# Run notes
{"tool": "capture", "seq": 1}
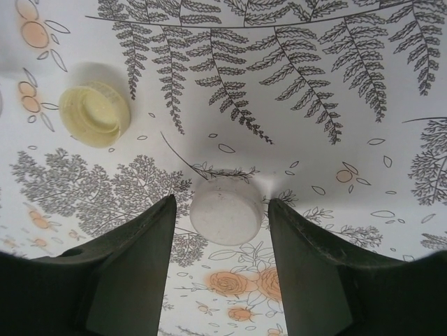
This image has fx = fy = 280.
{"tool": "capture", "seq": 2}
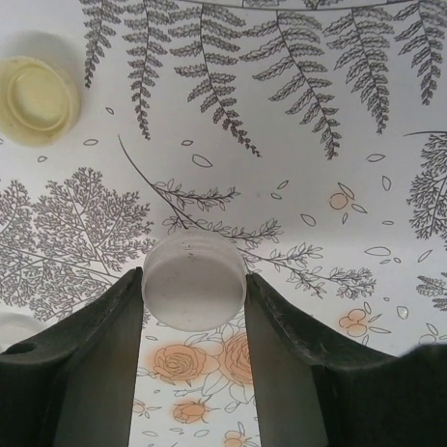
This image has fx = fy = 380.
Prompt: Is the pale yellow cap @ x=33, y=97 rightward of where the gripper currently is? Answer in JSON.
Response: {"result": false}

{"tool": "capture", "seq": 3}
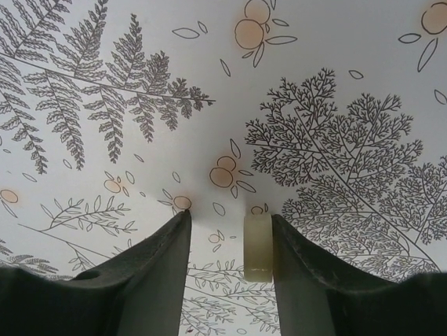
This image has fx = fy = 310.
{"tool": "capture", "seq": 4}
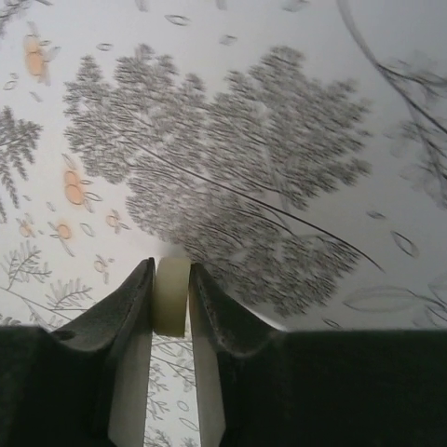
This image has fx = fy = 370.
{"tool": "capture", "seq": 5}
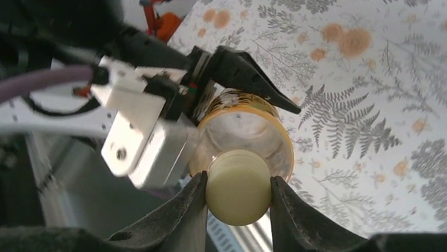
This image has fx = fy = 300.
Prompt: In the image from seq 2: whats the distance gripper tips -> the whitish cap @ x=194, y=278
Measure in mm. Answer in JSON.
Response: {"result_mm": 16}

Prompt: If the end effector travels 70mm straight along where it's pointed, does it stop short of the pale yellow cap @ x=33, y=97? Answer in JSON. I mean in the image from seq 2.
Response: {"result": false}

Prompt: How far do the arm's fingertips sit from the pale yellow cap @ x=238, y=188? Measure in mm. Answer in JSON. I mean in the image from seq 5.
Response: {"result_mm": 18}

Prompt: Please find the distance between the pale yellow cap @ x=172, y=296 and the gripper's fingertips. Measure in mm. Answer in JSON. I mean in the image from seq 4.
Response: {"result_mm": 18}

